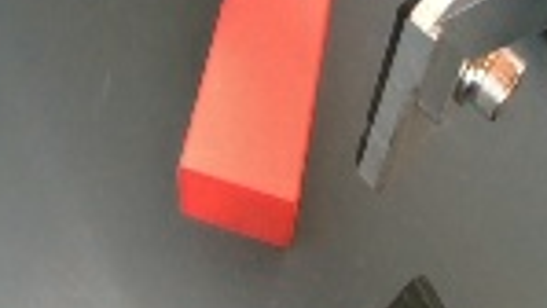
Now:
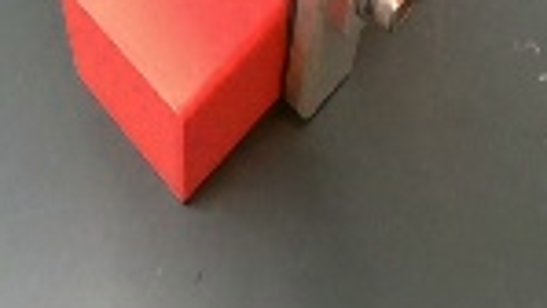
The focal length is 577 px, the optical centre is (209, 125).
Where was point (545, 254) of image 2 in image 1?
[432, 157]
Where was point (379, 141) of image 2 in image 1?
[331, 132]
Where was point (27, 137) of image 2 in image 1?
[125, 226]
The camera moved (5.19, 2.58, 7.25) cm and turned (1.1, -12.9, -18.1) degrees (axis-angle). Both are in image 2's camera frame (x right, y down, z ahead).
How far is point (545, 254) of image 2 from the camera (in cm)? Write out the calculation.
In image 1: (432, 157)
Lens distortion: small, but non-square pixels can throw off triangulation
Depth by eye ≈ 12.4 cm
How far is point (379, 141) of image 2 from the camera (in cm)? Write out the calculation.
In image 1: (331, 132)
Lens distortion: small
With the camera's turn undone = (331, 132) rotated by (-1.1, 12.9, 18.1) degrees = (463, 206)
Parallax in x = 463 - 379 = 84 px
Pixels from centre = 463 - 209 = 254 px
Depth = (focal length × move right - pixels from centre × move ahead) / parallax = (577 × 5.19 - 254 × 7.25) / 84 = (2994.63 - 1841.5) / 84 = 1153.13 / 84 = 13.7 cm
